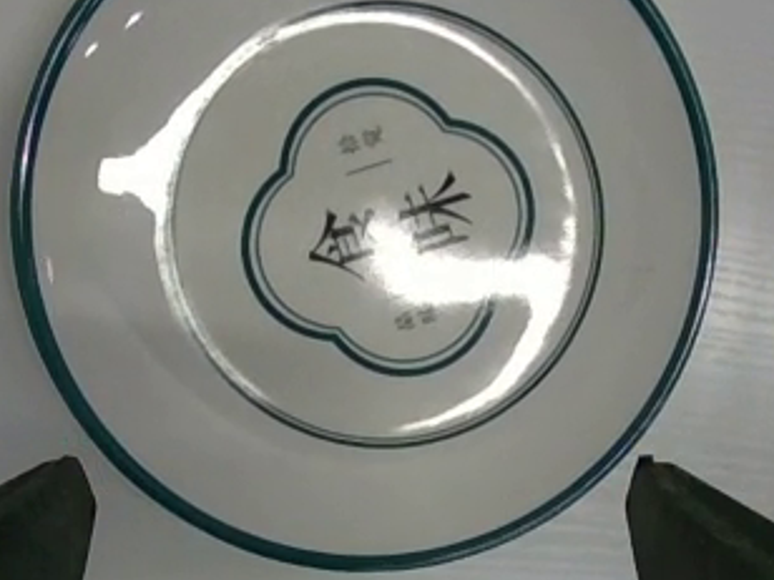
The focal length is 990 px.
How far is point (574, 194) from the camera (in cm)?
27.1
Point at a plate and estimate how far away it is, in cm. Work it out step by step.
Position in the image: (365, 194)
Endpoints: (13, 209), (714, 209)
Size in the image = 714 - 13 = 701 px
True size ≈ 18.5 cm
Depth = focal length * true size / size in the image = 990 * 18.5 / 701 = 26.1 cm
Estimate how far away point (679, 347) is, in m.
0.274
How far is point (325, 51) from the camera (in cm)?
25.5
